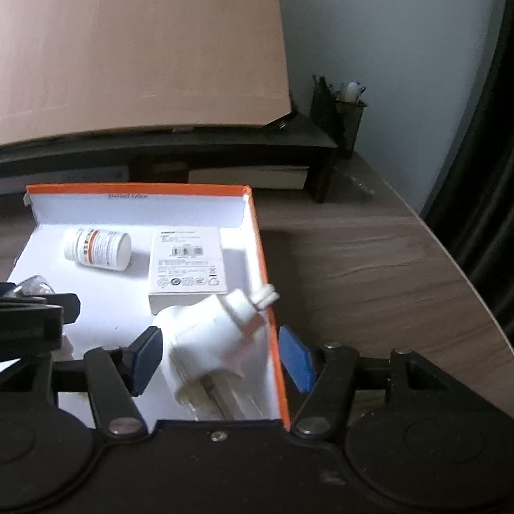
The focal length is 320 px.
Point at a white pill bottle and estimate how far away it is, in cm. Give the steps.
Pixel: (97, 249)
Endpoints: (93, 268), (99, 229)
Size in pixels = sqrt((99 - 93)^2 + (268 - 229)^2) = 39 px
True size ≈ 3.2 cm
Depth = focal length * true size / size in pixels = 320 * 3.2 / 39 = 26.3 cm
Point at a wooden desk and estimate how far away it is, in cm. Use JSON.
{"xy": [367, 281], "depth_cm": 28.0}
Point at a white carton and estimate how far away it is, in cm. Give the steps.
Pixel: (187, 267)
Endpoints: (149, 271), (223, 262)
Size in pixels = sqrt((223 - 149)^2 + (271 - 262)^2) = 75 px
True size ≈ 5.7 cm
Depth = focal length * true size / size in pixels = 320 * 5.7 / 75 = 24.3 cm
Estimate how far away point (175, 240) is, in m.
0.262
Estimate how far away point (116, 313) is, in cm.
23.5
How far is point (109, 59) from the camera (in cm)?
29.6
